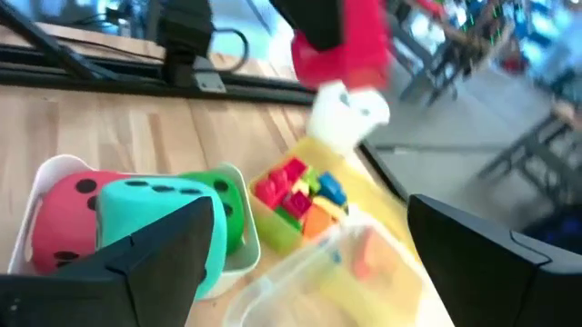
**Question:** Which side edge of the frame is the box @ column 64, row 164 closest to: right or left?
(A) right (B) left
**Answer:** (B)

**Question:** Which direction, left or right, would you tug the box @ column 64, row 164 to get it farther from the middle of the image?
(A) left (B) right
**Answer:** (A)

